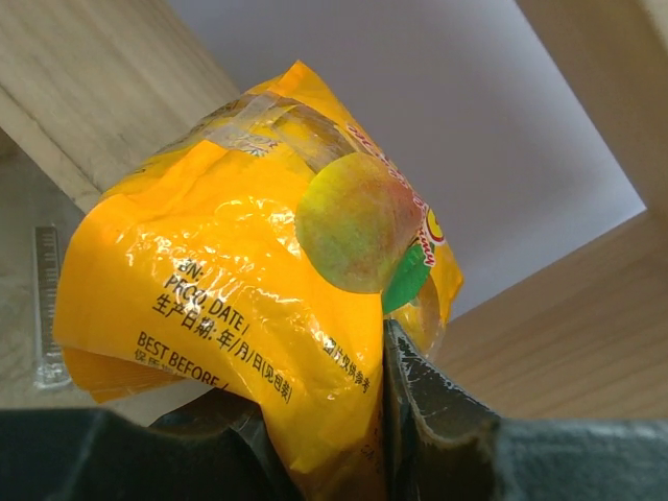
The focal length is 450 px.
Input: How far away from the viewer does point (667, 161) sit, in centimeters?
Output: Depth: 20.7 centimeters.
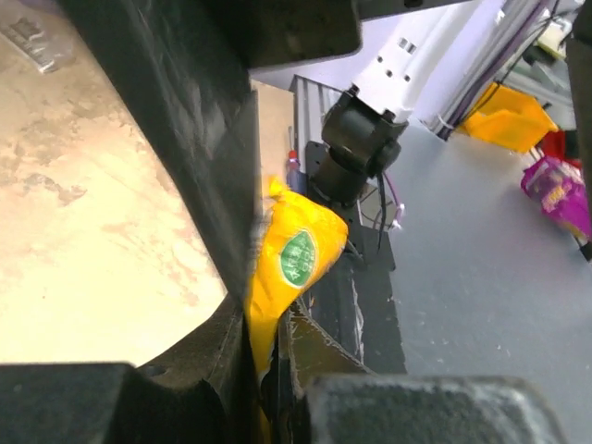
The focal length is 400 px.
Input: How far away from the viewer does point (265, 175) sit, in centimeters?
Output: Depth: 53.0 centimeters.
